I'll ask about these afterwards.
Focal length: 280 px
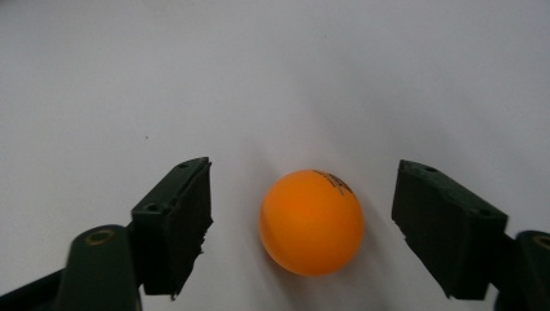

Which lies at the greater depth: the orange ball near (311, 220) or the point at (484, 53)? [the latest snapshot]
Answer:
the point at (484, 53)
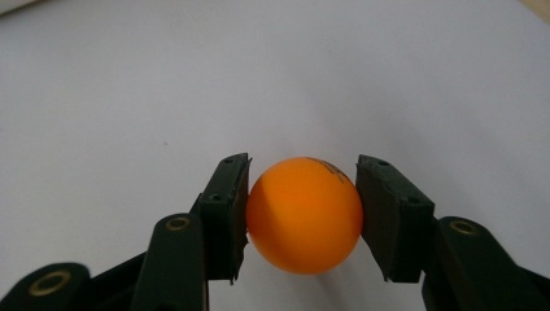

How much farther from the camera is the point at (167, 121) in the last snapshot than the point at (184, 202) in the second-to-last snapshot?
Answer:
9.5 cm
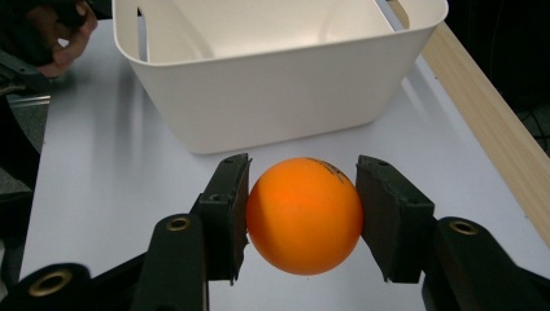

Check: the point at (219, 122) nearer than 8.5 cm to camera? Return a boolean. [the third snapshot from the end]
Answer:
false
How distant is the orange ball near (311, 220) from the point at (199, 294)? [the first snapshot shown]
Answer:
~6.6 cm
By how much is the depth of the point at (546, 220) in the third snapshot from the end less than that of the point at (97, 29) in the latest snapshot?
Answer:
28.8 cm
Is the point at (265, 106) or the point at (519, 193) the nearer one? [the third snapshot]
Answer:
the point at (265, 106)
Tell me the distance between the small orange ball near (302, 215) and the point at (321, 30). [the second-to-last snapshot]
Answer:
~15.1 cm
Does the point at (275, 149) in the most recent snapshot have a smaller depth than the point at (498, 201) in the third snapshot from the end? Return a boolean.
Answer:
false
